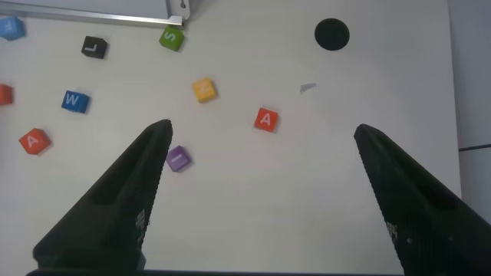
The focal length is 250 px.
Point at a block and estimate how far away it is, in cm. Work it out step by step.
Location: (34, 141)
Edges: (28, 133), (42, 151)
Size in the image = √((42 − 28)² + (151 − 133)²) = 23 px
Physical size ≈ 3.3 cm
Distance = focal length × physical size ÷ size in the image = 250 × 3.3 ÷ 23 = 35.9 cm
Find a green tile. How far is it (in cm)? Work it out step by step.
Location: (173, 37)
Edges: (162, 33), (181, 43)
Size in the image = √((181 − 162)² + (43 − 33)²) = 21 px
Physical size ≈ 3.3 cm
Distance = focal length × physical size ÷ size in the image = 250 × 3.3 ÷ 21 = 39.3 cm
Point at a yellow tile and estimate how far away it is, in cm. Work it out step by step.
Location: (203, 88)
Edges: (200, 80), (208, 100)
Size in the image = √((208 − 200)² + (100 − 80)²) = 22 px
Physical size ≈ 3.4 cm
Distance = focal length × physical size ÷ size in the image = 250 × 3.4 ÷ 22 = 38.6 cm
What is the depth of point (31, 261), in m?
0.365
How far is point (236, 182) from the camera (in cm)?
38.3
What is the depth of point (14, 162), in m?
0.388
